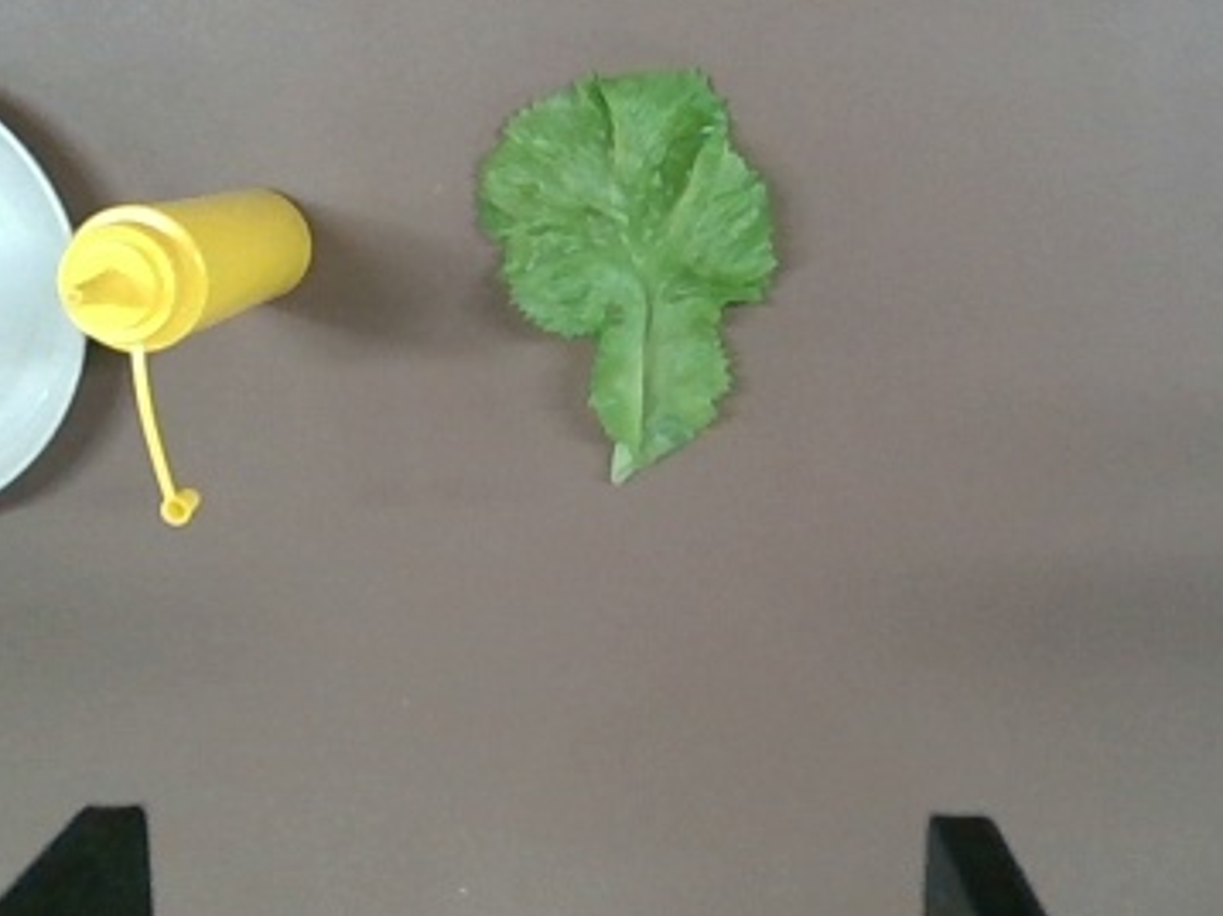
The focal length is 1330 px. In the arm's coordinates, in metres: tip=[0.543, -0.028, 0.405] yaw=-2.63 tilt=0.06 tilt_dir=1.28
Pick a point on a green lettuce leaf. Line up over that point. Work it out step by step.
Green lettuce leaf: pixel (623, 213)
Going straight down, the gripper lands at: (641, 362)
Error right in the picture ≈ -0.007 m
Error up in the picture ≈ 0.061 m
Picture right, in the arm's axes = (cos(yaw), sin(yaw)) = (cos(-2.63), sin(-2.63)) = (-0.872, -0.490)
Picture up, in the arm's axes = (-sin(yaw), cos(yaw)) = (0.490, -0.872)
Move = error right * picture right + error up * picture up = -0.007 * (-0.872, -0.490) + 0.061 * (0.490, -0.872) = (0.036, -0.050) m
Target = tip + move = (0.543, -0.028) + (0.036, -0.050) = (0.579, -0.078) m
Distance to move = sqrt(0.036^2 + (-0.050)^2) = 0.062 m
Lined up before the move (within 0.02 m)? 0.062 >= 0.02, so no
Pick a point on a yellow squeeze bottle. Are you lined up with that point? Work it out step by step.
Yellow squeeze bottle: pixel (155, 275)
Going straight down, the gripper lands at: (641, 362)
Error right in the picture ≈ -0.149 m
Error up in the picture ≈ 0.049 m
Picture right, in the arm's axes = (cos(yaw), sin(yaw)) = (cos(-2.63), sin(-2.63)) = (-0.872, -0.490)
Picture up, in the arm's axes = (-sin(yaw), cos(yaw)) = (0.490, -0.872)
Move = error right * picture right + error up * picture up = -0.149 * (-0.872, -0.490) + 0.049 * (0.490, -0.872) = (0.154, 0.030) m
Target = tip + move = (0.543, -0.028) + (0.154, 0.030) = (0.697, 0.002) m
Distance to move = sqrt(0.154^2 + 0.030^2) = 0.157 m
Lined up (within 0.02 m)? 0.157 >= 0.02, so no
